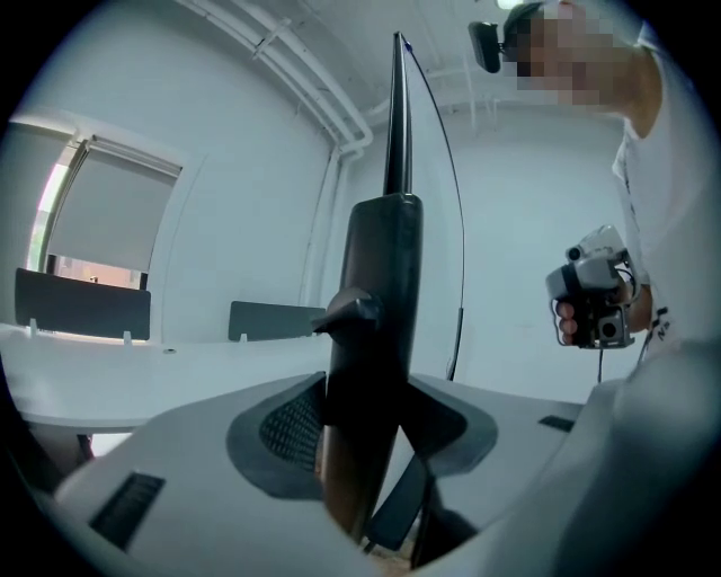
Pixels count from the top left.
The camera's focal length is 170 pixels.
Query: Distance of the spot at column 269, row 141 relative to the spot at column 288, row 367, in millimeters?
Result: ~1512 mm
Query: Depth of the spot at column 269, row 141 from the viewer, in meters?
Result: It's 0.934 m away.
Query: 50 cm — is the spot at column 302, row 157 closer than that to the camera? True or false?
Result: False
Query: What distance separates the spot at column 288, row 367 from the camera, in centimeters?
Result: The camera is 68.3 cm from the spot at column 288, row 367.
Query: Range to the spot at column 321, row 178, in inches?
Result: That's 56.6 in.
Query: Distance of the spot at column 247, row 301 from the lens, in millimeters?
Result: It's about 960 mm away.
